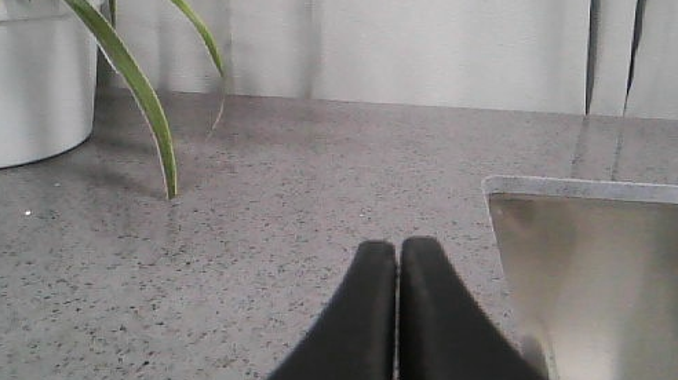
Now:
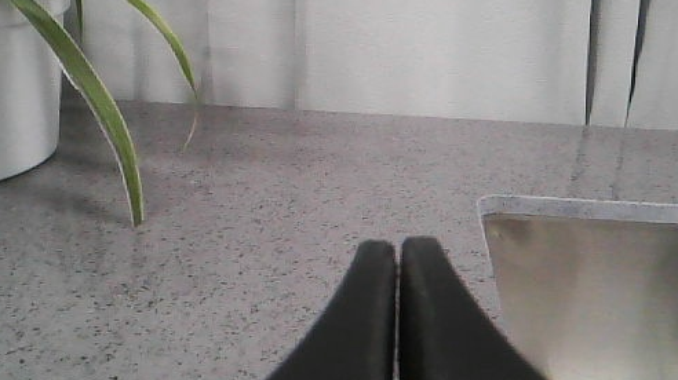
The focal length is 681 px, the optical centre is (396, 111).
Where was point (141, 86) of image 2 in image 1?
[165, 76]
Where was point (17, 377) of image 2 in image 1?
[75, 322]
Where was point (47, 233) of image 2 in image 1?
[90, 205]
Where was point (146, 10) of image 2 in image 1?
[179, 2]
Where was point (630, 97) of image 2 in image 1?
[628, 87]
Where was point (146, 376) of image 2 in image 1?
[189, 322]
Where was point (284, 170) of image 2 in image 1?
[303, 152]
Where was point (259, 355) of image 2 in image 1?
[287, 307]
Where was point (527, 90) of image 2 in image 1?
[530, 81]
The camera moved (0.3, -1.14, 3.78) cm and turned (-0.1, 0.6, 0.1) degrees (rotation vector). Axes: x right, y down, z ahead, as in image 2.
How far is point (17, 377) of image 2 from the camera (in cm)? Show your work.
In image 1: (75, 322)
Lens distortion: small
Corrected for the turn = (75, 322) rotated by (0.1, -0.6, -0.1) degrees = (67, 322)
Parallax in y = 322 - 377 = -55 px
Pixels from centre = 322 - 111 = 211 px
Depth = (focal length * move down - pixels from centre * move ahead) / parallax = (681 * (-1.14) - 211 * 3.78) / (-55) = (-776.34 - 797.58) / (-55) = -1573.92 / (-55) = 28.6 cm
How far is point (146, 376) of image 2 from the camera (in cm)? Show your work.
In image 1: (189, 322)
Lens distortion: small
Corrected for the turn = (189, 322) rotated by (0.1, -0.6, -0.1) degrees = (182, 322)
Parallax in y = 322 - 376 = -54 px
Pixels from centre = 322 - 111 = 211 px
Depth = (focal length * move down - pixels from centre * move ahead) / parallax = (681 * (-1.14) - 211 * 3.78) / (-54) = (-776.34 - 797.58) / (-54) = -1573.92 / (-54) = 29.1 cm
